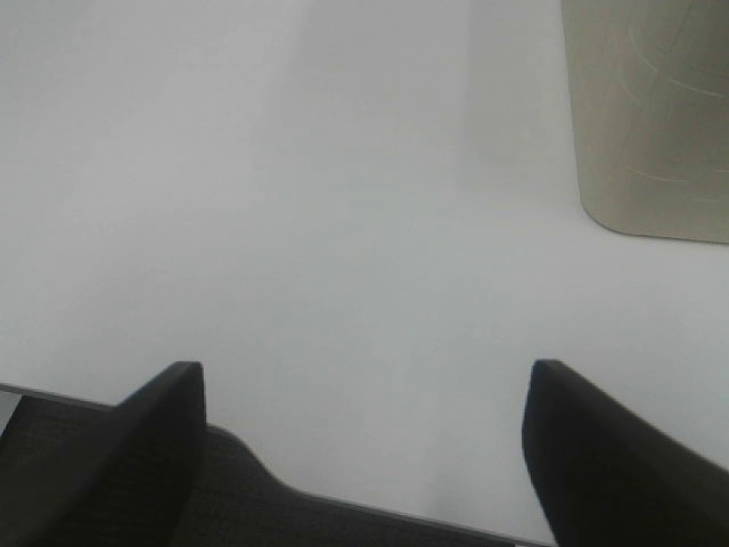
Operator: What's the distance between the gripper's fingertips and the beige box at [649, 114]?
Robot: The beige box at [649, 114] is 0.263 metres away.
